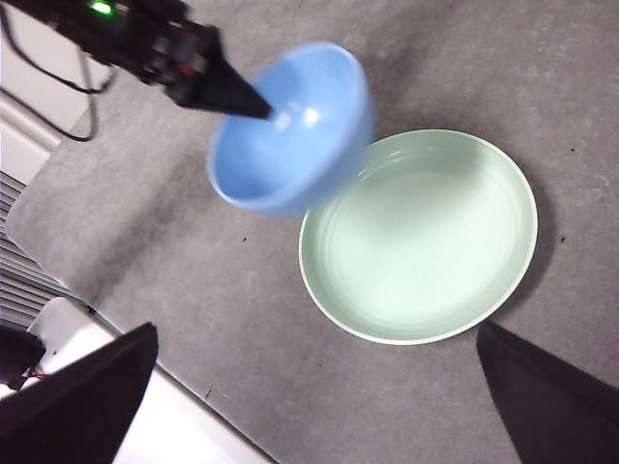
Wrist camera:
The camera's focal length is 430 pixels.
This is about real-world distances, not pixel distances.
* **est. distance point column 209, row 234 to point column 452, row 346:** 29 centimetres
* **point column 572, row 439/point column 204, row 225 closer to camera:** point column 572, row 439
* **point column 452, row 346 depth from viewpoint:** 33 centimetres
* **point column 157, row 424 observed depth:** 41 centimetres
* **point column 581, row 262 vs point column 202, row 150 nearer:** point column 581, row 262
